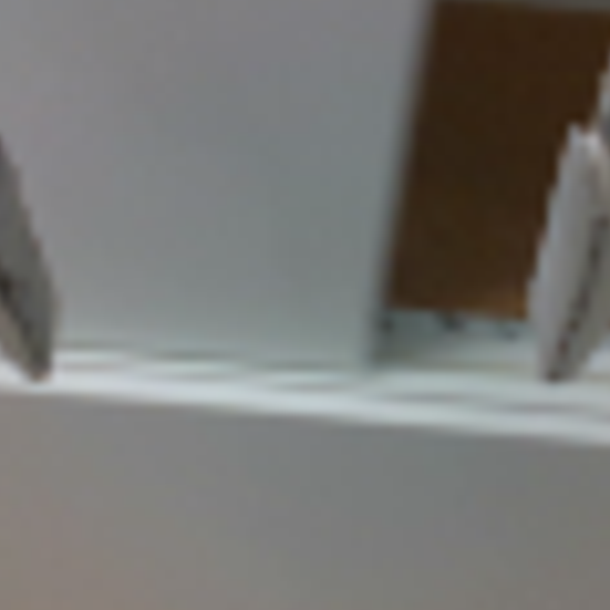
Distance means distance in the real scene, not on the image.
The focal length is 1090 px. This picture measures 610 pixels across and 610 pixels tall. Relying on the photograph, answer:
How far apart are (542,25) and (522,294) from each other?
0.701 ft

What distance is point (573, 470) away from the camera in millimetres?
351

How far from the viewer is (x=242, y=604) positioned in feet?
1.356

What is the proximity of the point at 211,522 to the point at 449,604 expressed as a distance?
0.095m

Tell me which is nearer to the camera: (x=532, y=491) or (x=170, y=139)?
(x=170, y=139)

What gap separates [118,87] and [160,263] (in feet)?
0.193

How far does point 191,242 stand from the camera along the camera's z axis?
1.064 feet

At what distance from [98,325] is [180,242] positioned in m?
0.045

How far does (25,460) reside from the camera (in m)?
0.369

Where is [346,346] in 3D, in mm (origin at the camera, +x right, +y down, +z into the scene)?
(13, 13, 345)

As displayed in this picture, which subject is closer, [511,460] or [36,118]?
[36,118]

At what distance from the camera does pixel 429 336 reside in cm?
36.3

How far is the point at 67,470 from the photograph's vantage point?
1.216 ft

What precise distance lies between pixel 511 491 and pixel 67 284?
0.159 meters

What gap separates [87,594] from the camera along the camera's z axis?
0.417m

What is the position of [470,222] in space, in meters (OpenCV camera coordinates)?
(0.062, -0.031, 0.409)

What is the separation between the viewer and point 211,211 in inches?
12.47

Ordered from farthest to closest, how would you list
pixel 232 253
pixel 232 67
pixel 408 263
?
pixel 408 263
pixel 232 253
pixel 232 67

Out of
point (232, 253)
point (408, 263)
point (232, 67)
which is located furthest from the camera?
point (408, 263)

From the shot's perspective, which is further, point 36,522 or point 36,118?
point 36,522

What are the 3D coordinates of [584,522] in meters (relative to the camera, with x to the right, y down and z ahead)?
(0.094, 0.073, 0.365)

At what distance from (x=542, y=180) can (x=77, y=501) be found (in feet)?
0.712

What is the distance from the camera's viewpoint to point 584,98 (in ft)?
1.601
